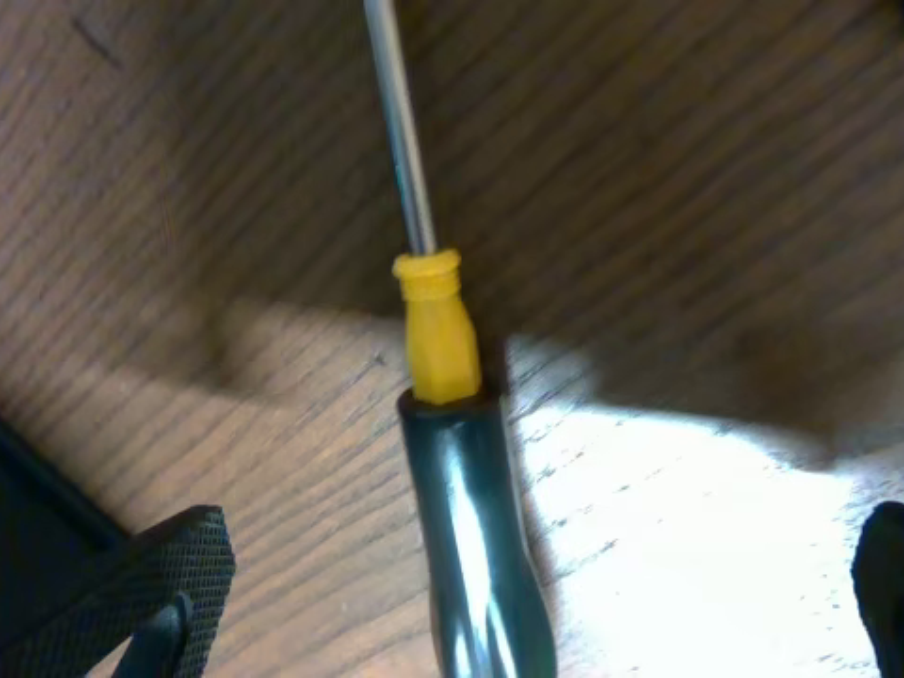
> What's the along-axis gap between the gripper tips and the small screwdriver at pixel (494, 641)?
~0.005 m.
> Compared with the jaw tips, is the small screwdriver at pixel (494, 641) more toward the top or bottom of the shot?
Bottom.
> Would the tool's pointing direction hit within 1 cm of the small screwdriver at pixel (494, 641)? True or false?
False.
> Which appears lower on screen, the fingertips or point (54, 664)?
Point (54, 664).
